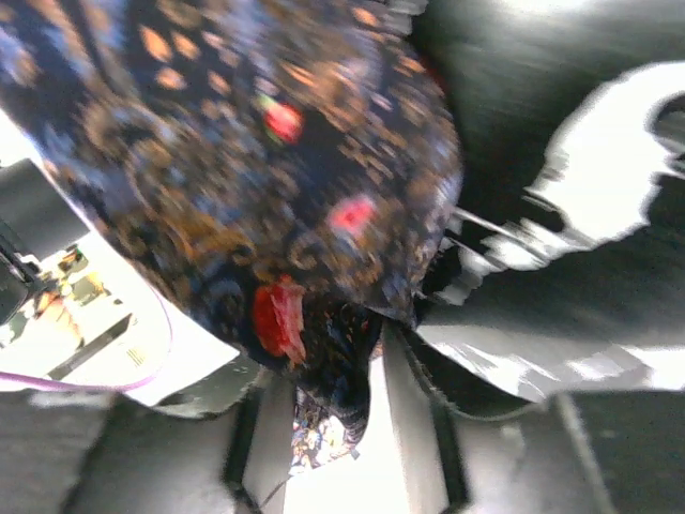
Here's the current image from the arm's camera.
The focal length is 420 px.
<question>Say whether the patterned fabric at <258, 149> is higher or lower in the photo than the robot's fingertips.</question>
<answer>higher</answer>
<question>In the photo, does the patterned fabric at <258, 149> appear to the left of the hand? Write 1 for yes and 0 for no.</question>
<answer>1</answer>
